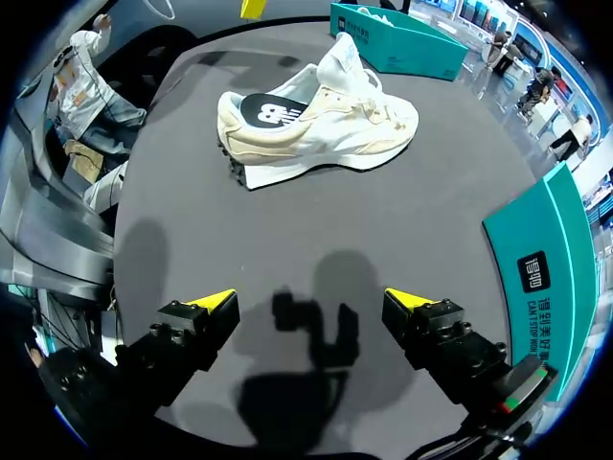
Question: Please determine how far apart the shoe at column 316, row 126 and pixel column 256, row 371 are. Give it in m. Number only.
Answer: 0.281

Question: distance from camera to pixel column 306, row 346 in m? Number only.
Answer: 0.192

Question: How do pixel column 259, row 175 and pixel column 256, row 371 compare, which is closer to the camera?
Answer: pixel column 256, row 371

Question: What distance is the shoe at column 316, row 126 from the camera at in m? Number only.
Answer: 0.198

Question: So which is further, pixel column 381, row 295 or pixel column 208, row 215?
Answer: pixel column 208, row 215

